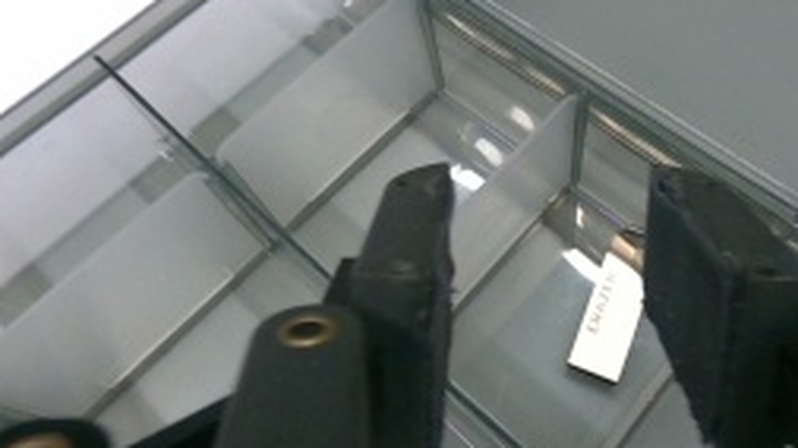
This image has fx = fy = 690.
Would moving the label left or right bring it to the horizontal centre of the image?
left
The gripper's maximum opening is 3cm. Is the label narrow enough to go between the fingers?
yes
